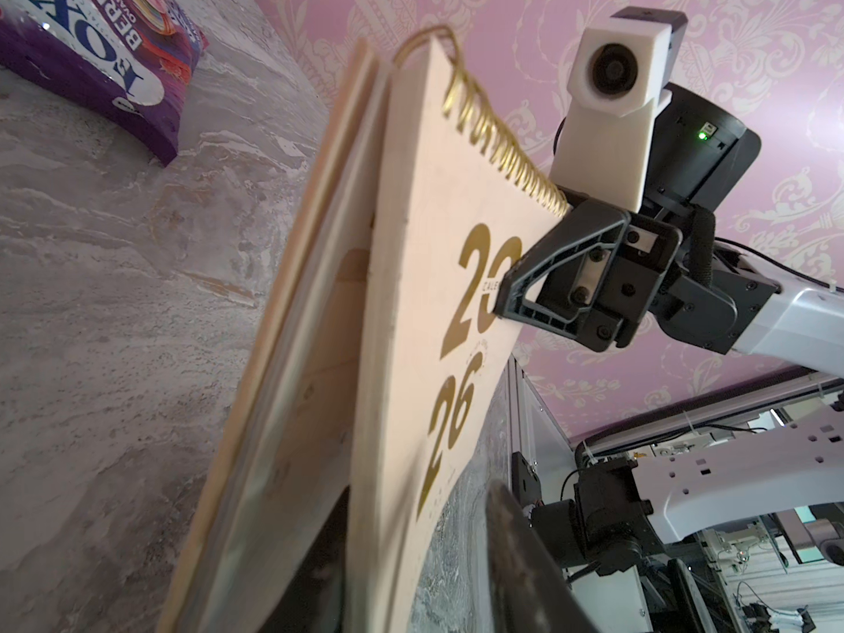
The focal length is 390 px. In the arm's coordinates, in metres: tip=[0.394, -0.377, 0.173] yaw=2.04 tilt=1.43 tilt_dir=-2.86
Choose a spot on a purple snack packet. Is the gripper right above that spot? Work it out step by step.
Purple snack packet: pixel (56, 29)
Spot straight below the gripper: (112, 605)
Error right in the picture ≈ -0.164 m
Error up in the picture ≈ 0.191 m
Picture right, in the arm's axes = (cos(yaw), sin(yaw)) = (cos(2.04), sin(2.04)) = (-0.452, 0.892)
Picture up, in the arm's axes = (-sin(yaw), cos(yaw)) = (-0.892, -0.452)
Move = error right * picture right + error up * picture up = -0.164 * (-0.452, 0.892) + 0.191 * (-0.892, -0.452) = (-0.096, -0.233) m
New position = tip + move = (0.394, -0.377) + (-0.096, -0.233) = (0.298, -0.610) m
Distance to move = sqrt((-0.096)^2 + (-0.233)^2) = 0.252 m
Lined up (within 0.02 m)? 0.252 >= 0.02, so no
